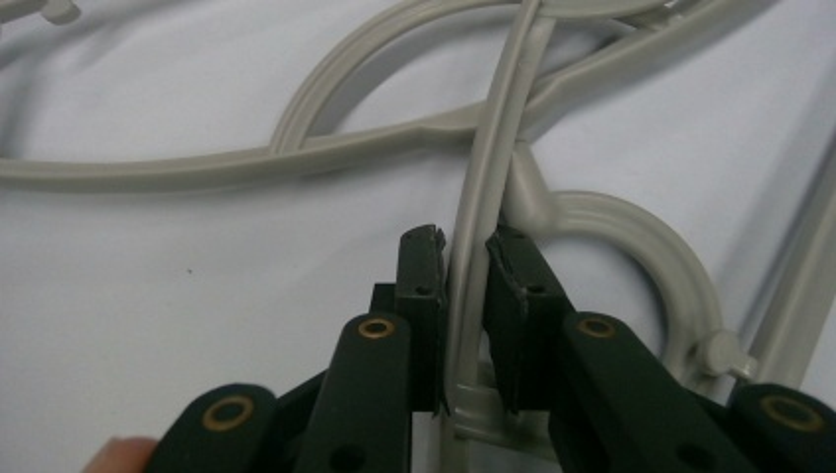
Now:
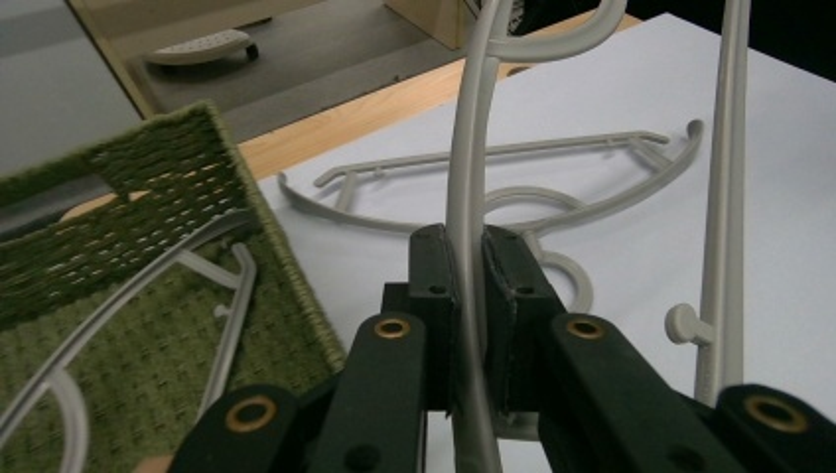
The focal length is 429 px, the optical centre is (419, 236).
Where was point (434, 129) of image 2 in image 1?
out of view
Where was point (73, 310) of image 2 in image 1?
out of view
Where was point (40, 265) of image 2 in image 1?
out of view
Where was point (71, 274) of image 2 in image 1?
out of view
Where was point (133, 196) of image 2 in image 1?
out of view
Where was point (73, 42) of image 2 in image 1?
out of view
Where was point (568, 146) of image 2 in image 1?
out of view
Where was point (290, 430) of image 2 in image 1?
on the gripper
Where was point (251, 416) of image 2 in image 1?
on the gripper
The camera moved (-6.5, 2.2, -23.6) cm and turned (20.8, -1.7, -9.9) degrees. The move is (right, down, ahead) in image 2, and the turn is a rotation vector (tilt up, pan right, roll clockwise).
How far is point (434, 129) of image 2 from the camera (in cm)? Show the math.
Same point in image 1: out of view, so can't triangulate
Depth by eye ≈ 45.6 cm
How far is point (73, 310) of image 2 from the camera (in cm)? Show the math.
Same point in image 1: out of view, so can't triangulate
Depth by eye ≈ 32.1 cm
